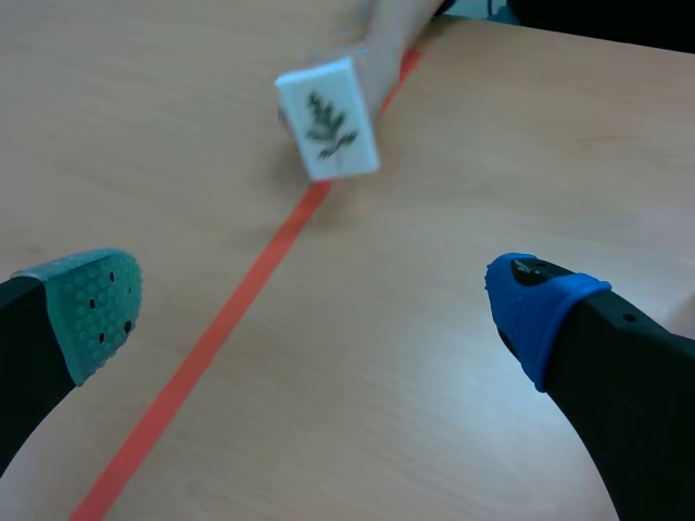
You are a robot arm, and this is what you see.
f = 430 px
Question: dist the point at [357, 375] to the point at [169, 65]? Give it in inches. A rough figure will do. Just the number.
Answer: 19

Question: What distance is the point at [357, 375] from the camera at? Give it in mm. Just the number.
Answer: 323

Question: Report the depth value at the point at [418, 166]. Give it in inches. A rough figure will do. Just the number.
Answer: 17

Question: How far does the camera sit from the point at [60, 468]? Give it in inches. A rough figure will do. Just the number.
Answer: 12

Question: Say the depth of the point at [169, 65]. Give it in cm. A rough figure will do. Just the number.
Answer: 56

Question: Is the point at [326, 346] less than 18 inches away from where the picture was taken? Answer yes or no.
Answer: Yes

